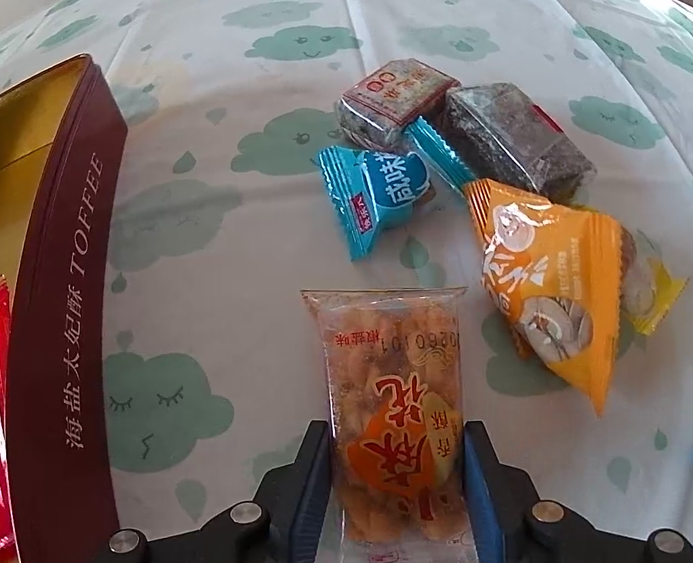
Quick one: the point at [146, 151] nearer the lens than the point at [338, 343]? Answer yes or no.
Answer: no
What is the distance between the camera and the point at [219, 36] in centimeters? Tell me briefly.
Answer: 23.3 centimeters.
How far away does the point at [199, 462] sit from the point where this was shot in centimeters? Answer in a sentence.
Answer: It's roughly 12.2 centimeters from the lens.
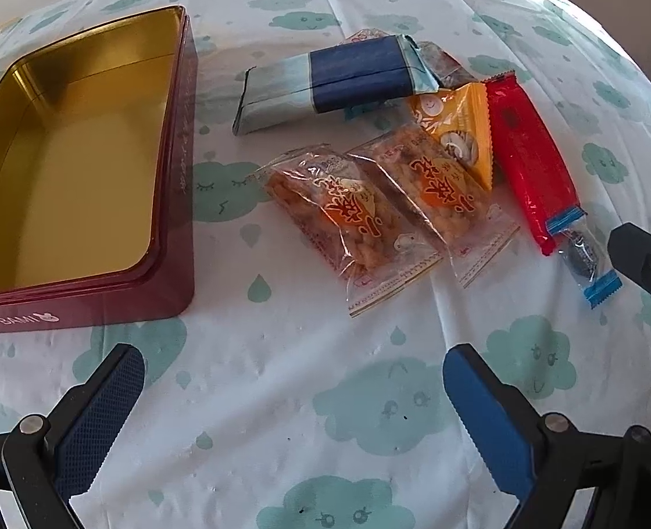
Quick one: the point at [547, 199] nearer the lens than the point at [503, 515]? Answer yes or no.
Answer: no
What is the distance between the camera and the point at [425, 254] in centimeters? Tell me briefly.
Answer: 17.5 centimeters.
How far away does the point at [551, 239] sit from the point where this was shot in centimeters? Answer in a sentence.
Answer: It's roughly 18.5 centimeters from the lens.
